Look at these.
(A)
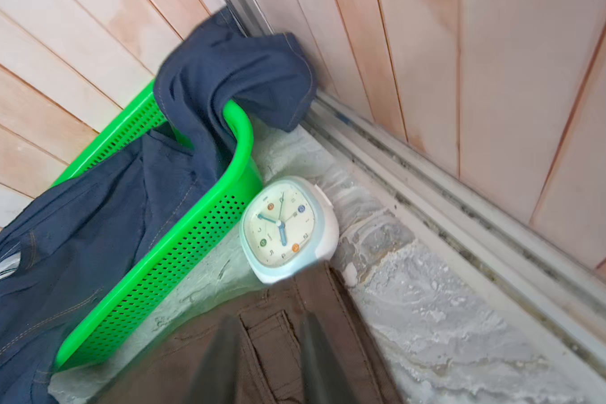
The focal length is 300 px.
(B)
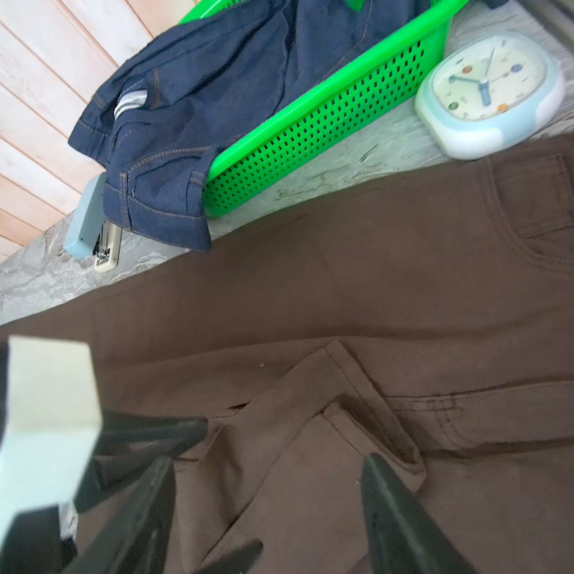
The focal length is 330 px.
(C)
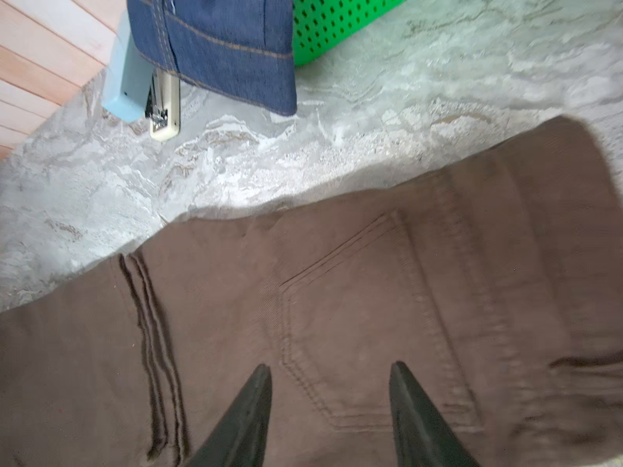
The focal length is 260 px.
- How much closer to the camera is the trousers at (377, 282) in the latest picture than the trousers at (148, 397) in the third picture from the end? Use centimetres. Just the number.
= 9.8
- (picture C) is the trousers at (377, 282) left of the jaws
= no
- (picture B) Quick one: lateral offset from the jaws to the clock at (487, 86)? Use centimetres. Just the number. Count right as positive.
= +19.4
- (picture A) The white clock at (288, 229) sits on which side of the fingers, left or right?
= right
